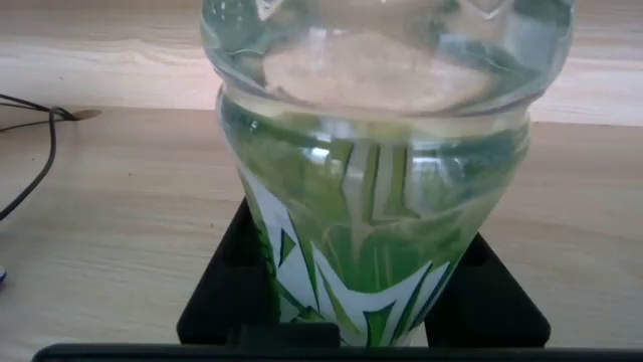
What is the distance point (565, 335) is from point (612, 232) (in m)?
0.128

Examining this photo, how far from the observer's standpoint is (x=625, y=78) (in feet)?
1.354

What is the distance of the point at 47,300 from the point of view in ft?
0.758

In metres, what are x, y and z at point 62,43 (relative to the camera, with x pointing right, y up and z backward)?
(-0.408, 0.218, -0.529)

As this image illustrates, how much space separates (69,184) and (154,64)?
0.808ft

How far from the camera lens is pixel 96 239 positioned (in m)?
0.282

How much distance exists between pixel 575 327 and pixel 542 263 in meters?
0.051

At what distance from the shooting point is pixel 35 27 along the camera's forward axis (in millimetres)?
522

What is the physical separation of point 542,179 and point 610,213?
0.062 metres

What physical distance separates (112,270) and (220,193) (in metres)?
0.113

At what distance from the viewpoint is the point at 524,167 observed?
0.356 metres

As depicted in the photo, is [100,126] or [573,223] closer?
[573,223]

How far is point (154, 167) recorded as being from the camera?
38.2cm

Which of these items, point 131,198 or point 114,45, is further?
point 114,45

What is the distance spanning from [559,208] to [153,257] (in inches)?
13.79

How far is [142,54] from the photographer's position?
20.24 inches

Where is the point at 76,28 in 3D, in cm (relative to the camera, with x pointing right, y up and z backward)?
(-37.4, 23.5, -51.2)

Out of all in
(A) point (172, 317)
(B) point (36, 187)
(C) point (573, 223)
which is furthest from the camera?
(B) point (36, 187)

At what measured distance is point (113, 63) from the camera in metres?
0.530

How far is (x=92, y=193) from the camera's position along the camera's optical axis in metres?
0.340

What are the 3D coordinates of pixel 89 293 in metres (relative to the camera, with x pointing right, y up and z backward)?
(-0.162, -0.080, -0.234)

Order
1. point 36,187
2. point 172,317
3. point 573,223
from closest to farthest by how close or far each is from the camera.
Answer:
point 172,317 < point 573,223 < point 36,187

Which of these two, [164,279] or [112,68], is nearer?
[164,279]
